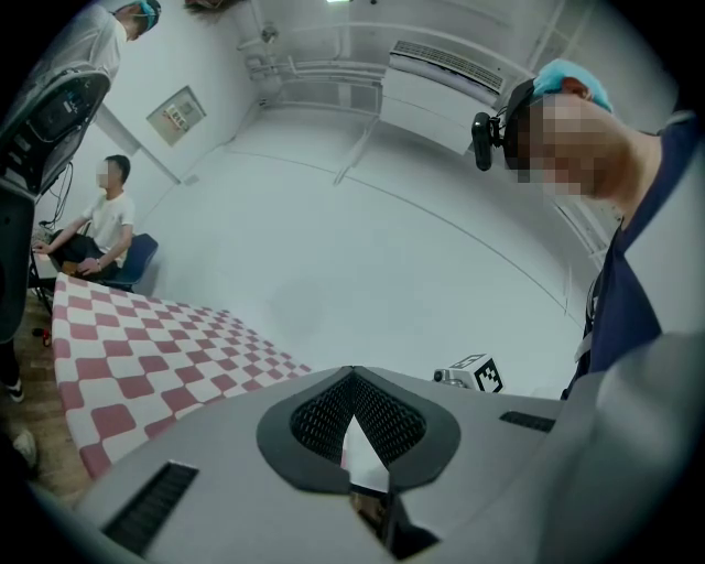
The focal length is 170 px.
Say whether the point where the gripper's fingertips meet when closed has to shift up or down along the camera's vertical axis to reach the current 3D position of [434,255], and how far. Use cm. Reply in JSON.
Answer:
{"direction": "up", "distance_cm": 24.3}

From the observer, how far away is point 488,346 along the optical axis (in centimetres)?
94.1

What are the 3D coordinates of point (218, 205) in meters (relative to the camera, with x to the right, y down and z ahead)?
(-1.247, -0.718, 1.225)

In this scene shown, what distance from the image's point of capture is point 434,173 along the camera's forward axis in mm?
1251

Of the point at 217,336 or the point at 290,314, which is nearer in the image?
the point at 217,336

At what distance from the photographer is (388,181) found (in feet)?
4.025

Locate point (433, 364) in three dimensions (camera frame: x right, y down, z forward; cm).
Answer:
(51.4, 52.1, 93.1)

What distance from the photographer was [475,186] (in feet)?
4.018

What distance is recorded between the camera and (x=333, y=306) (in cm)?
101.7

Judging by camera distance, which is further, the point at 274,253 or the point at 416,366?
the point at 274,253

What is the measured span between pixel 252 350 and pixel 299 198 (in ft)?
3.658

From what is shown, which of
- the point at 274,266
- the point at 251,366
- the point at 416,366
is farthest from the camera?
the point at 274,266

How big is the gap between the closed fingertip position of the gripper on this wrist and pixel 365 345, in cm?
91.9

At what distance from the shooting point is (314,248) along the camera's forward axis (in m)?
1.102

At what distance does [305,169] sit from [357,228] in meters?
0.783

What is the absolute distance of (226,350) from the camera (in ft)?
1.909

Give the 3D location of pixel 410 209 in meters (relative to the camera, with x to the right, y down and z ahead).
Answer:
(0.438, -0.547, 1.161)

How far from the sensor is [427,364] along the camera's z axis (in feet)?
3.058

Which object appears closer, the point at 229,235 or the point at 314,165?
the point at 229,235

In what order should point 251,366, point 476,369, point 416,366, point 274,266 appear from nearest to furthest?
1. point 476,369
2. point 251,366
3. point 416,366
4. point 274,266

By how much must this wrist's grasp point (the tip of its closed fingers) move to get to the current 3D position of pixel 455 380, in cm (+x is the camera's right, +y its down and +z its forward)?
(14.4, 9.2, 9.1)

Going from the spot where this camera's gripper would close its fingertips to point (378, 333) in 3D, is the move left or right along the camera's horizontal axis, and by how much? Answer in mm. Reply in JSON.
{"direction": "right", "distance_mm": 151}

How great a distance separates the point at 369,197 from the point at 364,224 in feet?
0.810

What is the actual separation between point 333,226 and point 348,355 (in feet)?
2.837

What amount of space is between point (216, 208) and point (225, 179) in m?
0.397

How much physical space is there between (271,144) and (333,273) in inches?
65.04

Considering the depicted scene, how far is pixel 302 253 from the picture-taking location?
1096 mm
